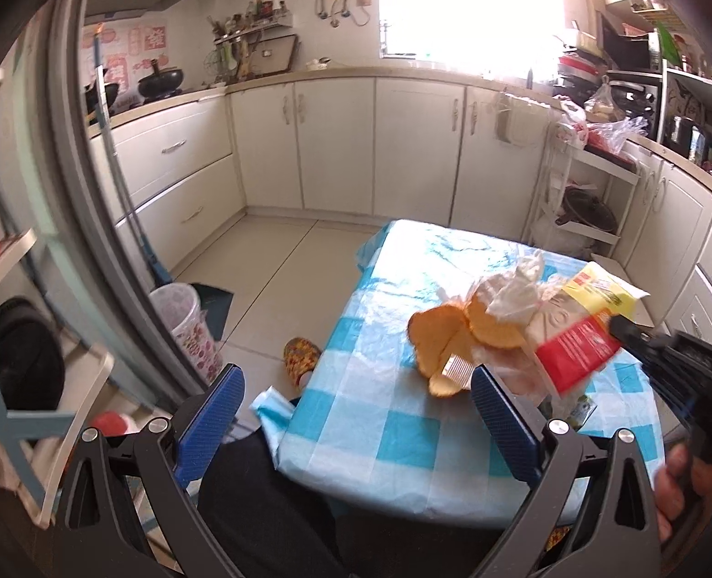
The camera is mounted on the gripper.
Roughly how far is point column 553, row 332 from point column 387, row 349 in the actual scene? A rough figure will do. -> Roughly 18 centimetres.
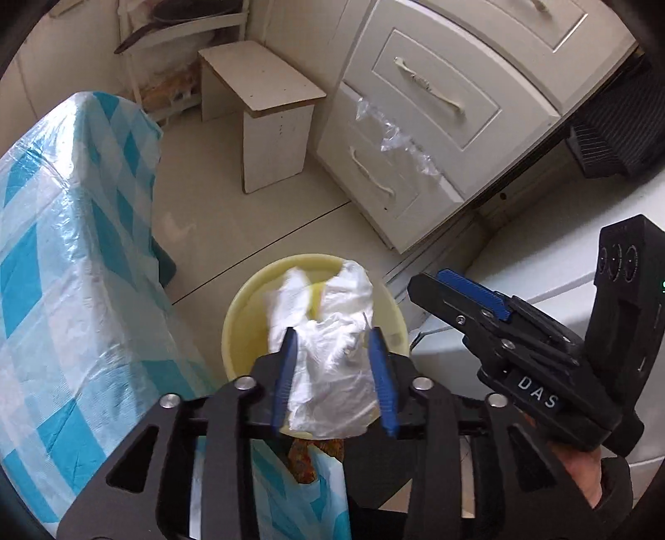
Roughly how far is point column 242, row 109 from point column 240, row 327 in the actual scene? A rough figure will do. -> Roughly 38 centimetres.
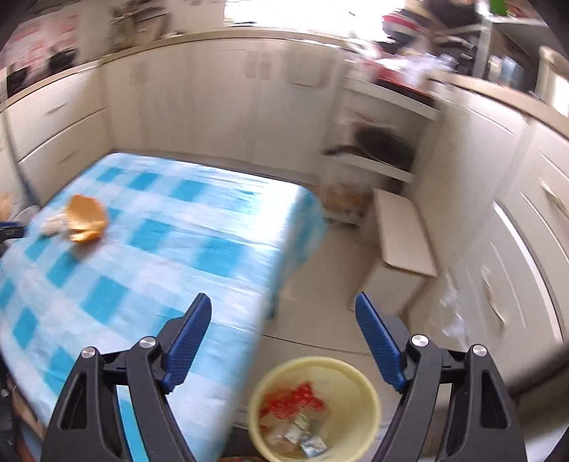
Roughly how far is point column 327, row 249 from point column 214, row 112 in the actual scene? A rough figure will do. -> Roughly 86 centimetres.
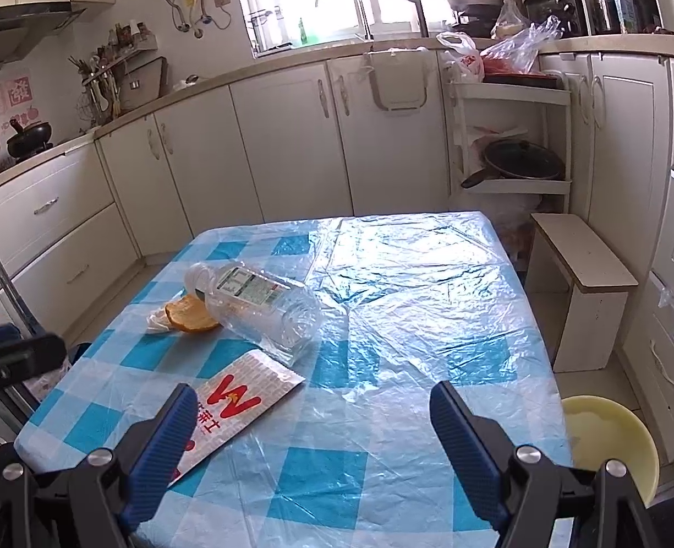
Roughly how far is point column 186, row 470 from point column 474, row 167 in the actual scene? A rough figure will do. -> Roughly 103 centimetres.
